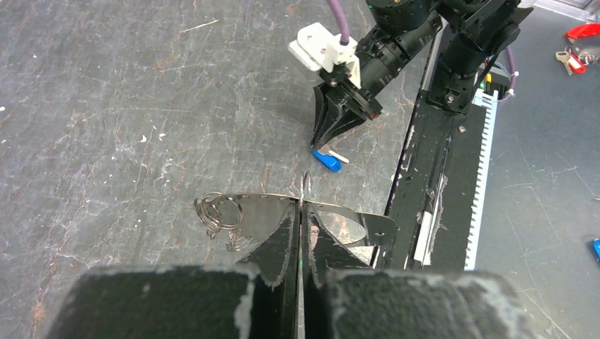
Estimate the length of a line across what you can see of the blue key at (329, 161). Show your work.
Real span ~ 4.8 cm
Edge pixels: (312, 150), (340, 169)
Apparent span = sqrt((340 - 312)**2 + (169 - 150)**2) = 34 px
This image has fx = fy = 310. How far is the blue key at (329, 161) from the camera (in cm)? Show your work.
Distance = focal length * real span / apparent span = 310 * 4.8 / 34 = 43.8 cm
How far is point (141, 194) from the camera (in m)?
0.395
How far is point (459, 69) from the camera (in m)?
0.501
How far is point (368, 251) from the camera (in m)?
0.394
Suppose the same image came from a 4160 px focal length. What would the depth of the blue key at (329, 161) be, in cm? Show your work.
Distance = focal length * real span / apparent span = 4160 * 4.8 / 34 = 587.3 cm
